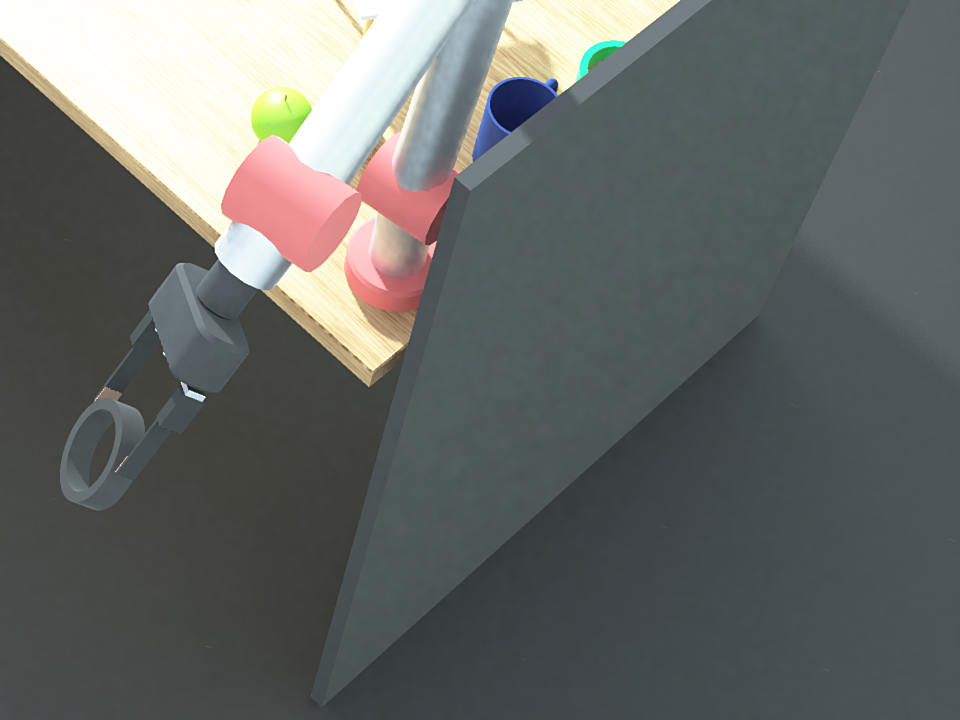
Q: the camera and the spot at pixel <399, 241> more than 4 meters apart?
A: no
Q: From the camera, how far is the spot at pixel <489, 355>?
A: about 2.75 meters
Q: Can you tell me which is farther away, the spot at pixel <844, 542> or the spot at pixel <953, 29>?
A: the spot at pixel <953, 29>
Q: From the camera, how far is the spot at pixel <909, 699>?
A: about 3.42 meters
